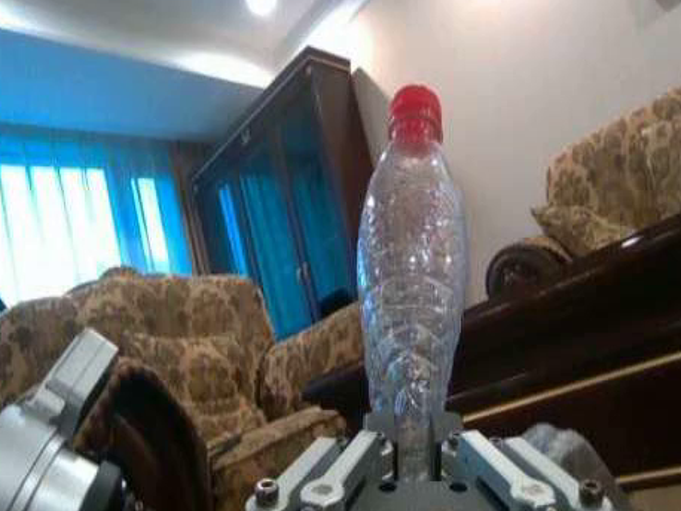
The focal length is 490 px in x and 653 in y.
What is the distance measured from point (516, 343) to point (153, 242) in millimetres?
3775

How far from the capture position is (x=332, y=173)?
10.087ft

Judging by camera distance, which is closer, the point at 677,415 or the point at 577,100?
the point at 677,415

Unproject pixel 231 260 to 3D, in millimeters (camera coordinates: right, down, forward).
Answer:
(-855, 30, 3920)

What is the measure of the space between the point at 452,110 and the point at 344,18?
1097 mm

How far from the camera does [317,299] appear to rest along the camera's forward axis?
3.287m

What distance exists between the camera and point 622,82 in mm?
2265

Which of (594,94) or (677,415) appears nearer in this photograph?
(677,415)

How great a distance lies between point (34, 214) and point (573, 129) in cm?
345.3

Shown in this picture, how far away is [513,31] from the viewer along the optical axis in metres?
2.627

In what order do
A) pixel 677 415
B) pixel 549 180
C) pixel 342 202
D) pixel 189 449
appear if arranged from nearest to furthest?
1. pixel 677 415
2. pixel 189 449
3. pixel 549 180
4. pixel 342 202

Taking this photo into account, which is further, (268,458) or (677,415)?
(268,458)

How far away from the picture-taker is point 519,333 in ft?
1.940

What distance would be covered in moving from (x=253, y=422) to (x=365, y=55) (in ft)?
7.551

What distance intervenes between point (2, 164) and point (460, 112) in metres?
2.993

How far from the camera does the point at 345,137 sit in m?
3.213

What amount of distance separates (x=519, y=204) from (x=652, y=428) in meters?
2.258

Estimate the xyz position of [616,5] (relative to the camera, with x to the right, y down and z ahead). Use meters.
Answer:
(1.367, -0.933, 2.269)

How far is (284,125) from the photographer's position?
335.2cm

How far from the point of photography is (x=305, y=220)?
337.9 centimetres

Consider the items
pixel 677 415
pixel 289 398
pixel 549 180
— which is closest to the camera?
pixel 677 415

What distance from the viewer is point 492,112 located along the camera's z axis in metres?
2.731

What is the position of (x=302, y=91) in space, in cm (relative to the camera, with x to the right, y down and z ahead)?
(-23.7, -80.1, 317.8)
